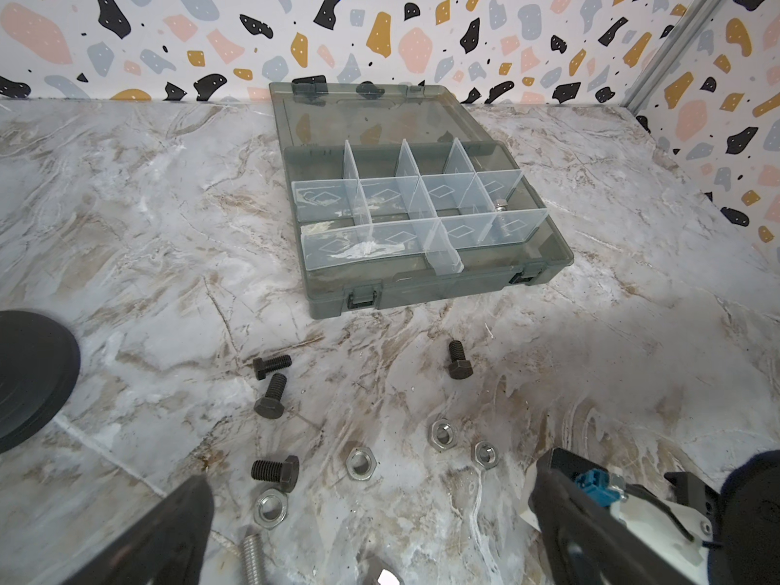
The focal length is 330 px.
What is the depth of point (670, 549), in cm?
17.9
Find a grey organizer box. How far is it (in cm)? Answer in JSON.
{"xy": [396, 198], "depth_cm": 39.6}
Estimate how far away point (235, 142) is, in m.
0.44
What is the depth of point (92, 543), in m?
0.23
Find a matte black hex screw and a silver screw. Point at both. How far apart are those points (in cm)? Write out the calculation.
Matte black hex screw: at (460, 368), depth ≈ 31.0 cm
Silver screw: at (252, 559), depth ≈ 23.2 cm
Difference in the image plane ≈ 20.1 cm
Depth difference = 31.0 - 23.2 = 7.8 cm
Distance = √(difference in the image plane² + depth difference²) = √(20.1² + 7.8²) = 21.6 cm
